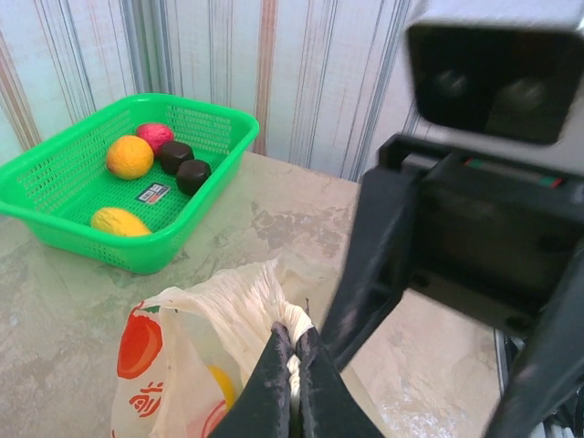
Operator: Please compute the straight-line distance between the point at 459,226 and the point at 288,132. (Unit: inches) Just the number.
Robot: 25.7
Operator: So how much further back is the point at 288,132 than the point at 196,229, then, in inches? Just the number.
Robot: 8.1
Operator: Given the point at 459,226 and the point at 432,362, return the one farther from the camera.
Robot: point at 432,362
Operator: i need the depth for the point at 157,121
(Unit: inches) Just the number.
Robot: 27.2
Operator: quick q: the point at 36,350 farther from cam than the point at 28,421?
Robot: yes
